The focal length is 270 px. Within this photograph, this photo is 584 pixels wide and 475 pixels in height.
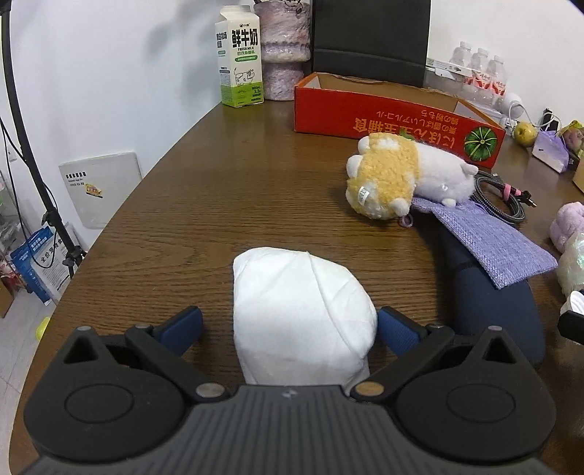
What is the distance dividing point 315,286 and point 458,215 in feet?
0.445

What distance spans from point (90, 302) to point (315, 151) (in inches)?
11.82

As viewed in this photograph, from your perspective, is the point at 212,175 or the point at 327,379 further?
the point at 212,175

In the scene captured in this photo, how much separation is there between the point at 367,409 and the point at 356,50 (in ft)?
2.067

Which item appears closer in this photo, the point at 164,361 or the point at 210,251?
the point at 164,361

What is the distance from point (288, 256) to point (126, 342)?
0.105 metres

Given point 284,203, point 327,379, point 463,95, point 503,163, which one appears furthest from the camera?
point 463,95

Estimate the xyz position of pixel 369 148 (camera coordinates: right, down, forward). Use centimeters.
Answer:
(7.1, -8.5, 22.8)

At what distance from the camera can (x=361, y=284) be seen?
178 mm

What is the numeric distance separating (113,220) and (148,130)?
643mm

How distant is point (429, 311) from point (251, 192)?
0.192 metres

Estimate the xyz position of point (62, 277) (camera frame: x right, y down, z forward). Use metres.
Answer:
(-1.079, 0.161, 0.946)

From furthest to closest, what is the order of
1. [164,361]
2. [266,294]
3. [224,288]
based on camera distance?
1. [224,288]
2. [266,294]
3. [164,361]

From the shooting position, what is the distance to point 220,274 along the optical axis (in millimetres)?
184

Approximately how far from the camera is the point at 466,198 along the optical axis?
0.726 feet

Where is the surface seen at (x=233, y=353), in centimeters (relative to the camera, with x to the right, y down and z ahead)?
(-3.2, 6.1, 14.1)

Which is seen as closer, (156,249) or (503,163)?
(156,249)

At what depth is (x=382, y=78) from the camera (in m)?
0.503

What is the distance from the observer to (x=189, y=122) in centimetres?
70.7

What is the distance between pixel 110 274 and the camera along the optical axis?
0.181 metres

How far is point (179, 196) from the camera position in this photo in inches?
10.25

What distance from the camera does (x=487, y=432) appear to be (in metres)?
0.035

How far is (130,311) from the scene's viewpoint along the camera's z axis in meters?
0.158
